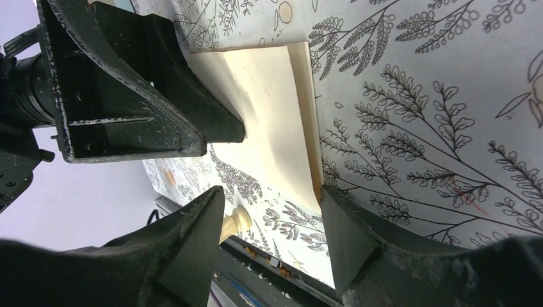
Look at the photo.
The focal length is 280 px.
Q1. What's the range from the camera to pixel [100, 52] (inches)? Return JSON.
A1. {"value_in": 6.0}

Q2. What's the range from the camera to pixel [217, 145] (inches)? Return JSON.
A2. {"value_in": 9.9}

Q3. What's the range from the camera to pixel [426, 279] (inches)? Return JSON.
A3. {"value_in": 1.9}

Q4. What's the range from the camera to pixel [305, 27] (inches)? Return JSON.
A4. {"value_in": 4.7}

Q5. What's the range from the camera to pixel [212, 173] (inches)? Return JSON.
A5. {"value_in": 11.6}

